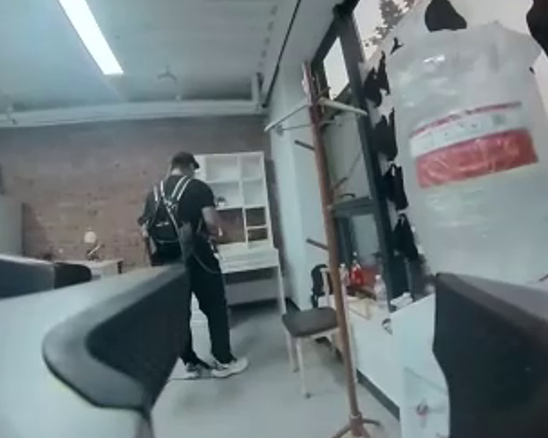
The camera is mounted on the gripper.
Input: What is the range offset of the spot at pixel (55, 89) behind the spot at pixel (85, 58)? A rough figure will do.
Output: Along the optical axis, the spot at pixel (55, 89) is offset behind the spot at pixel (85, 58) by 43 centimetres.
Input: What is the range offset of the spot at pixel (82, 185) behind the spot at pixel (283, 357)? A rough figure will do.
Output: Along the optical axis, the spot at pixel (82, 185) is offset behind the spot at pixel (283, 357) by 112 centimetres.
Input: What is the range offset of the spot at pixel (131, 214) behind the spot at pixel (226, 386)? A rough figure will do.
Output: Along the optical axis, the spot at pixel (131, 214) is offset behind the spot at pixel (226, 386) by 152 centimetres.
Input: What is the range offset of the spot at pixel (221, 8) behind the bottle at pixel (483, 165)? A rough figure will do.
Output: Along the optical axis, the spot at pixel (221, 8) is offset behind the bottle at pixel (483, 165) by 157 centimetres.
Input: Calculate the distance from the spot at pixel (226, 386) to the bottle at pixel (483, 165). A rough figure will do.
Output: The bottle at pixel (483, 165) lies at a distance from the spot at pixel (226, 386) of about 200 centimetres.
